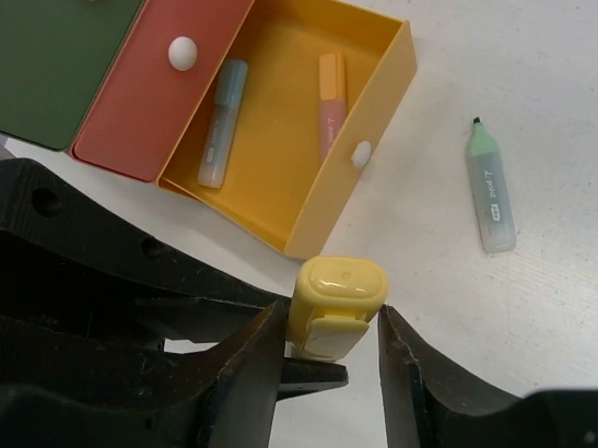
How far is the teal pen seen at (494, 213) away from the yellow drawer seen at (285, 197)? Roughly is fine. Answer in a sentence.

The actual distance between the teal pen seen at (494, 213) and the yellow drawer seen at (285, 197) is close to 175 mm.

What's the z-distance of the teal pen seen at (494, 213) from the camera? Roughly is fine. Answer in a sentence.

By my estimate, the teal pen seen at (494, 213) is 311 mm from the camera.

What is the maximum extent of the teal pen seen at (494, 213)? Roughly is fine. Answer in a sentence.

The real-world length of the teal pen seen at (494, 213) comes to approximately 103 mm.

